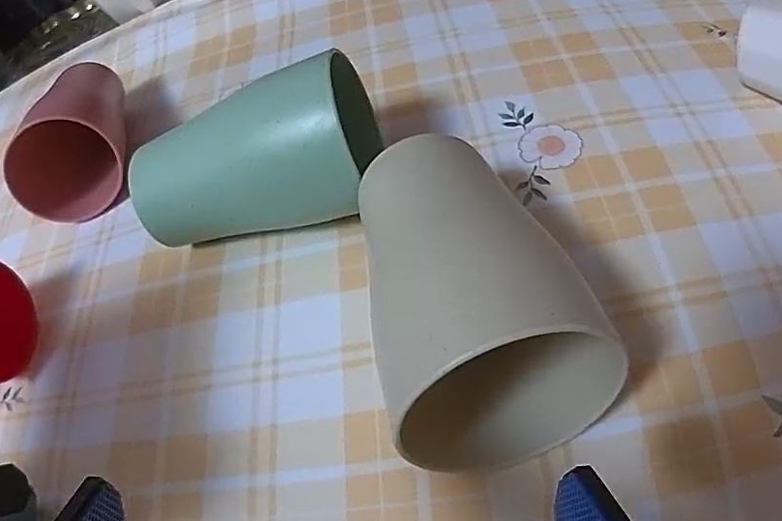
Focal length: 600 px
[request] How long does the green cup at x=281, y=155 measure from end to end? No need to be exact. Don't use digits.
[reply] Eleven centimetres
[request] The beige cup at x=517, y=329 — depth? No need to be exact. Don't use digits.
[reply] Fourteen centimetres
